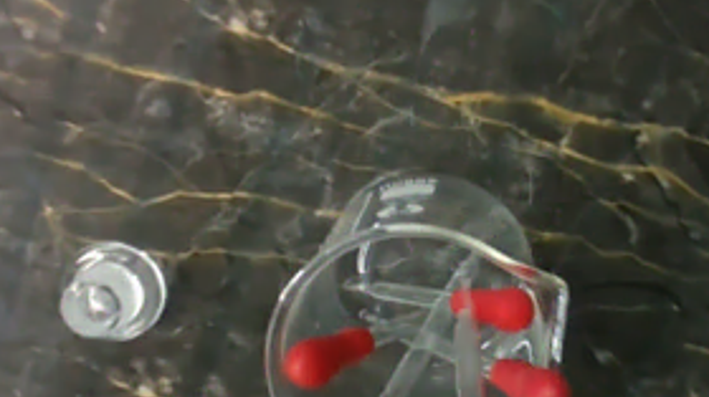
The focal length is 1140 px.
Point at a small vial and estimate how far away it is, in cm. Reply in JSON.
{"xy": [112, 304], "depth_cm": 42.6}
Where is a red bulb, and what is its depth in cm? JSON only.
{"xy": [533, 385], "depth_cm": 32.0}
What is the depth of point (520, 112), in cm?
42.4
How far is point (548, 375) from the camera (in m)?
0.319
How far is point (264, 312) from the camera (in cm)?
44.1
